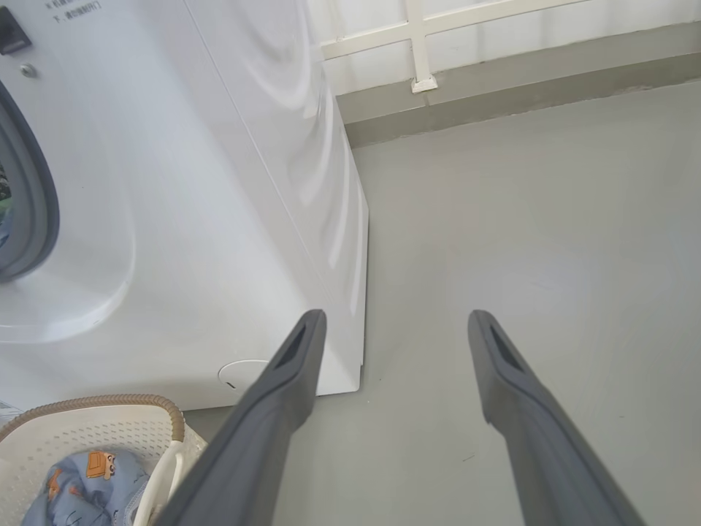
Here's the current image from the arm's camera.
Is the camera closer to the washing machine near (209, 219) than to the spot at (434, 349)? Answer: yes
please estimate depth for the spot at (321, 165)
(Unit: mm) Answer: about 434 mm
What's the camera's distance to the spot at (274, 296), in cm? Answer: about 31.9 cm
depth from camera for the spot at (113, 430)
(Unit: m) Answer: about 0.448 m
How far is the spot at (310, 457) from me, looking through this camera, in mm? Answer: about 428 mm
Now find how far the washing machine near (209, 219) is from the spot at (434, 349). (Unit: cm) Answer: about 33.6 cm
